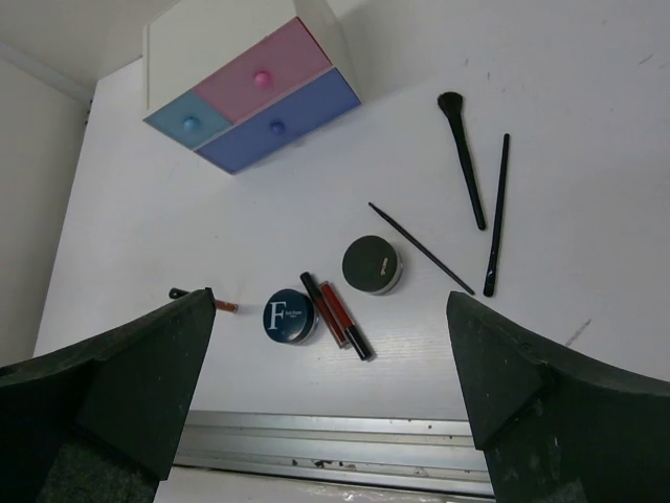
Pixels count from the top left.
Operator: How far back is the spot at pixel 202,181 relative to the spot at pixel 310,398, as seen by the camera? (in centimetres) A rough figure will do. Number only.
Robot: 19
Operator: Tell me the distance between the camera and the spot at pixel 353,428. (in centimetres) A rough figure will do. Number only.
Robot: 43
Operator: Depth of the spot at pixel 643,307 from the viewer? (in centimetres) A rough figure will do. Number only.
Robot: 34
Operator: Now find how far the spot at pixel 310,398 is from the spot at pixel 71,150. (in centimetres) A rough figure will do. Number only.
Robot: 85
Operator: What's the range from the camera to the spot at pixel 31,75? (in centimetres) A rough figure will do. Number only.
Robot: 88
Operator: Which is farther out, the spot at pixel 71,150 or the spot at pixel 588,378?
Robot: spot at pixel 71,150
